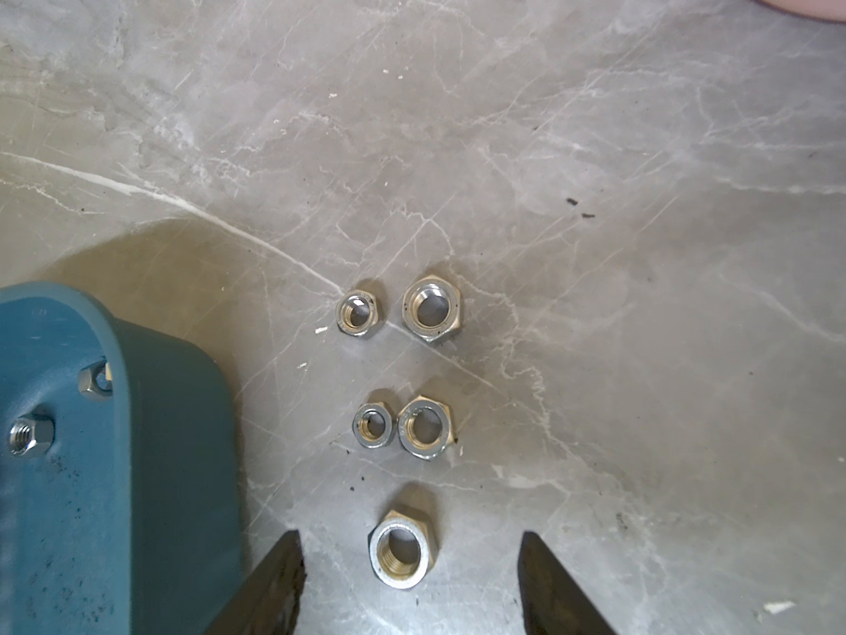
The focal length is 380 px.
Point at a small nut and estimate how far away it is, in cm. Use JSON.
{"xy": [423, 450], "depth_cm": 14.6}
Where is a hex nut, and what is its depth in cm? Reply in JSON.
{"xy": [368, 436], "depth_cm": 15.7}
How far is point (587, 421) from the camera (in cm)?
14.4
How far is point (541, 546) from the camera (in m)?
0.088
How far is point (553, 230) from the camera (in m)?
0.158
